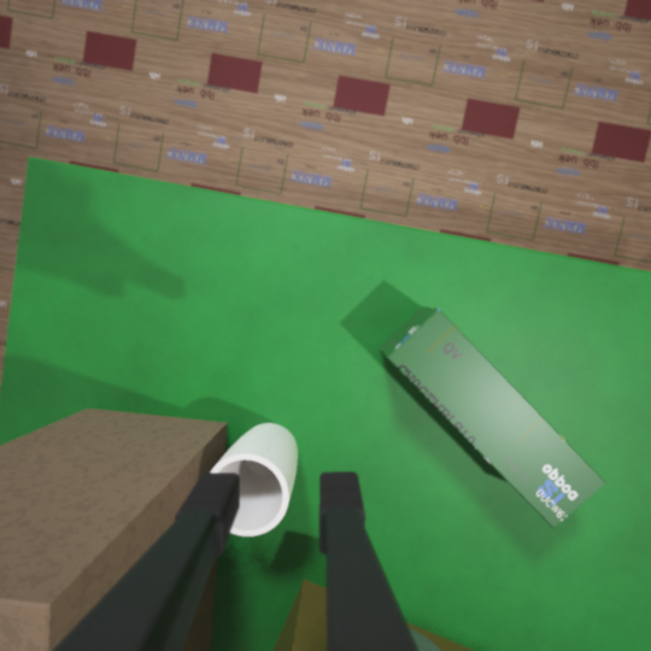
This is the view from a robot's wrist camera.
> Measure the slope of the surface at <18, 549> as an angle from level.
90 deg
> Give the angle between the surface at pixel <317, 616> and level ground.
90 deg
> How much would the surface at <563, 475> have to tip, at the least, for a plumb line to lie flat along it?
90 deg
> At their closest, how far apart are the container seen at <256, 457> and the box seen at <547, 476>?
9cm
